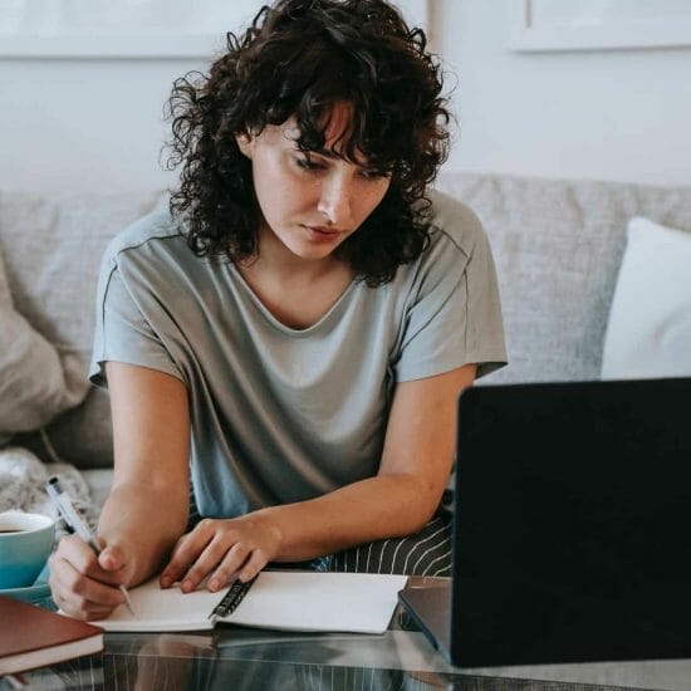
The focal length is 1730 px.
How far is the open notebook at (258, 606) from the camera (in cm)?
154.3
